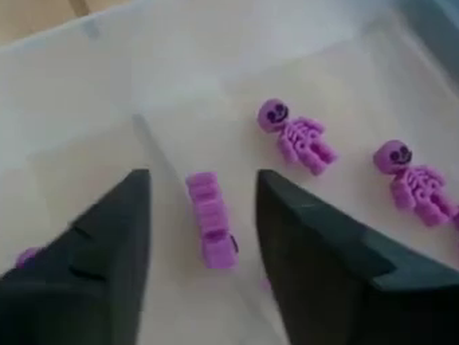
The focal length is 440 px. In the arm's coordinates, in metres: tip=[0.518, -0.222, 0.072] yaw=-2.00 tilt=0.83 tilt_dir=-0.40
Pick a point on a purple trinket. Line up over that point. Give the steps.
Purple trinket: pixel (210, 223)
Where the gripper would land: (203, 242)
Gap right in the picture ≈ 0.003 m
Gap up in the picture ≈ 0.006 m
Picture right, in the arm's axes = (cos(yaw), sin(yaw)) = (cos(-2.00), sin(-2.00)) = (-0.416, -0.909)
Picture up, in the arm's axes = (-sin(yaw), cos(yaw)) = (0.909, -0.416)
Move = gap right · picture right + gap up · picture up = 0.003 · (-0.416, -0.909) + 0.006 · (0.909, -0.416) = (0.004, -0.005) m
Target = tip + move = (0.518, -0.222) + (0.004, -0.005) = (0.522, -0.227) m
Length of the move = √(0.004² + (-0.005)²) = 0.006 m
Lined up to begin with (within 0.02 m)? 0.006 < 0.02, so yes
